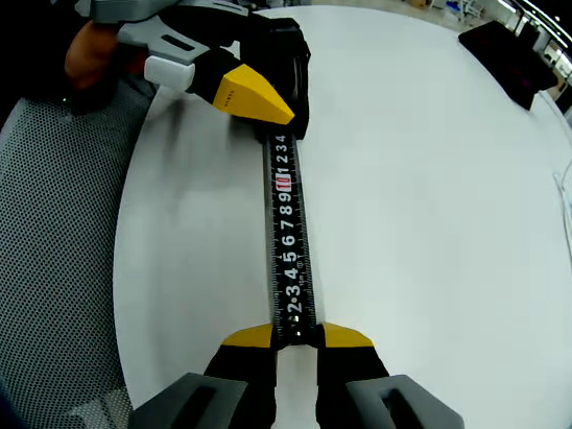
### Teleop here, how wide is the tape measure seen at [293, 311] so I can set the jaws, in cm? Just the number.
2.0

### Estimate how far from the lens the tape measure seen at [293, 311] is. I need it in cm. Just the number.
10.7

